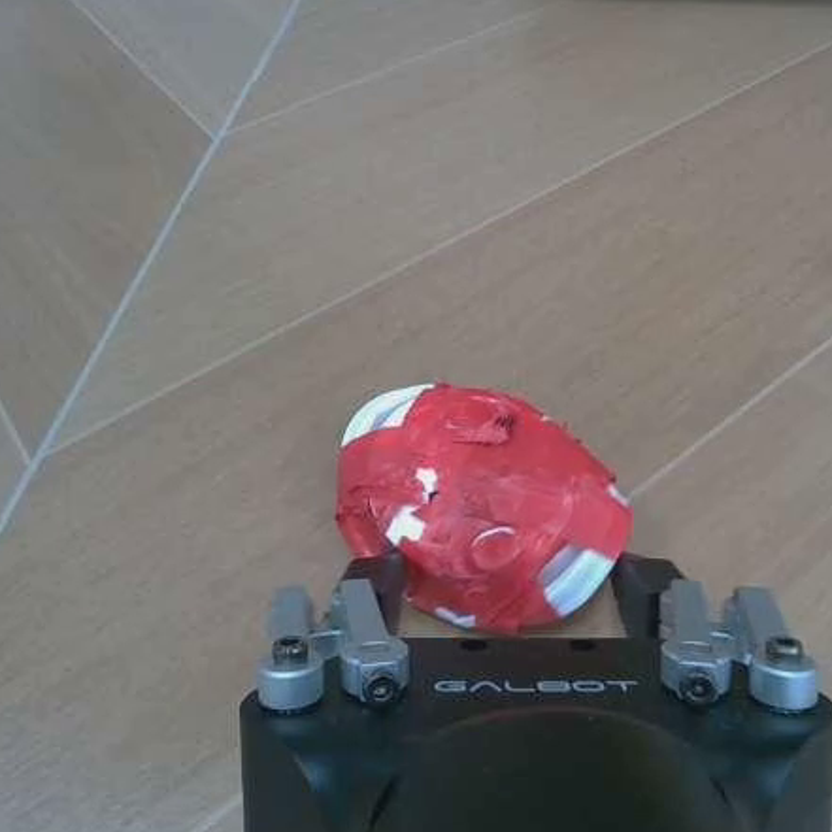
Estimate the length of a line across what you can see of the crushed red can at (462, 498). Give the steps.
Actual size ~ 8.4 cm
Opposite edges: (349, 423), (597, 588)
Size in the image = sqrt((597 - 349)**2 + (588 - 423)**2) = 298 px
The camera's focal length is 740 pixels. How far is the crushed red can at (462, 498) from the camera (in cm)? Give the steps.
Depth = focal length * actual size / size in the image = 740 * 8.4 / 298 = 20.9 cm
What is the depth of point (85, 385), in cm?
28.1
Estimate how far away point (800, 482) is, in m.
0.252
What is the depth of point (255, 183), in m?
0.356
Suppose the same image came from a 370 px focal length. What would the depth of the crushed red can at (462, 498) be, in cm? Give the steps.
Depth = focal length * actual size / size in the image = 370 * 8.4 / 298 = 10.4 cm
